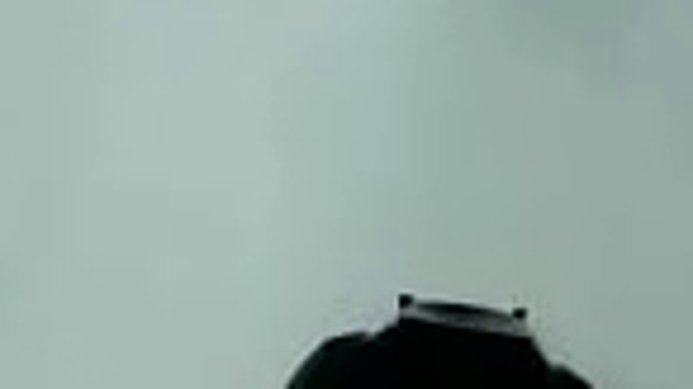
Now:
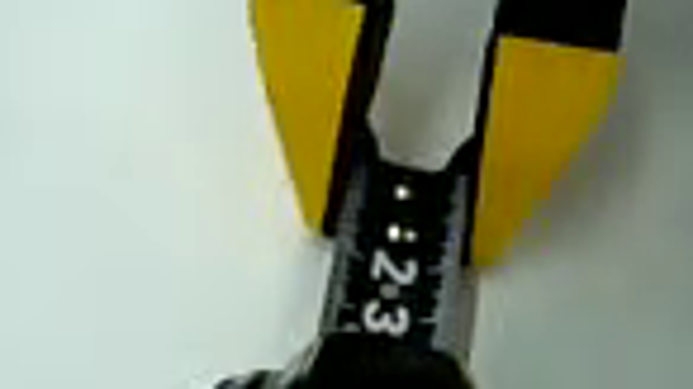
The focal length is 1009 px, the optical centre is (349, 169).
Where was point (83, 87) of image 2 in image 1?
[193, 112]
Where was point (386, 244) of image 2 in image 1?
moved
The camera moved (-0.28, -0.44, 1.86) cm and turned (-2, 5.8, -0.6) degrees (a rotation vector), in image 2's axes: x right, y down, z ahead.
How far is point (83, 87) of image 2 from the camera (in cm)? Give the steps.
Match in image 1: (193, 112)
Lens distortion: too large to triangulate
Depth: about 21.3 cm
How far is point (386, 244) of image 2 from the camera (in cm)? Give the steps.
Match in image 1: it moved, so can't triangulate
Depth: about 18.6 cm
